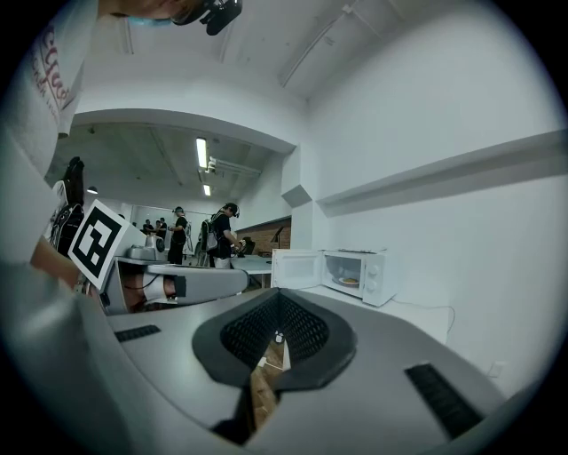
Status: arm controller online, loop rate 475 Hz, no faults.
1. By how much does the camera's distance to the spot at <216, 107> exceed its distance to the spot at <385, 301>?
The camera's distance to the spot at <216, 107> is greater than its distance to the spot at <385, 301> by 0.49 m.
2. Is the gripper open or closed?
I can't tell for certain.
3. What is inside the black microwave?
The microwave is white, not black, and there seems to be something yellowish inside it.
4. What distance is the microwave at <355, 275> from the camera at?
Seen from the camera, the microwave at <355, 275> lies at a depth of 0.92 m.
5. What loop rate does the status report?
475 Hz
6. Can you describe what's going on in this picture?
A fisheye view looks past a grey gripper with a dark, textured part in the middle, towards a white microwave with its door open. A person stands close by on the left, next to a black-and-white square marker. Several people in dark tops are further back in a white-walled room with ceiling lights.
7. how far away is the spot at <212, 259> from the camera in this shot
Looking through the camera, the spot at <212, 259> is about 1.70 m away.
